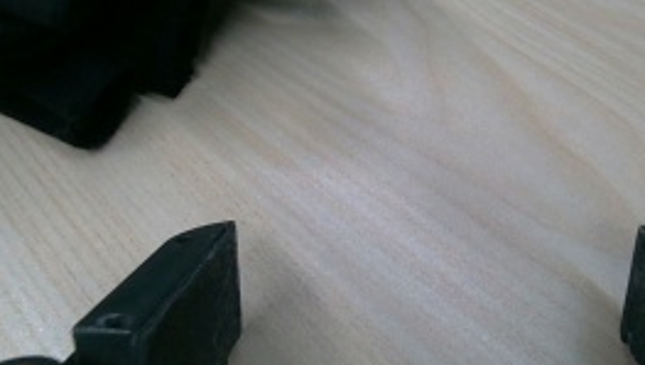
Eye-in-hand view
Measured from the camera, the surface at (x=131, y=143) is 5.3 inches away.
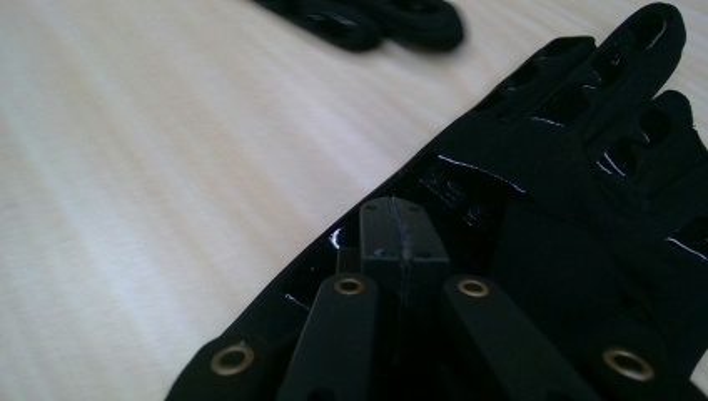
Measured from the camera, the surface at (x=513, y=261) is 3.8 inches away.
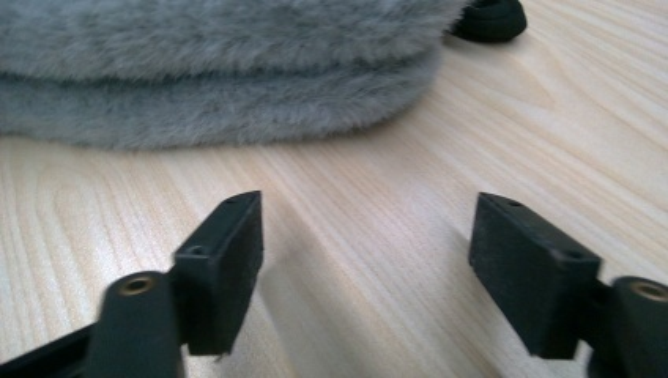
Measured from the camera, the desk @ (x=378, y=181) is 4.8 inches away.
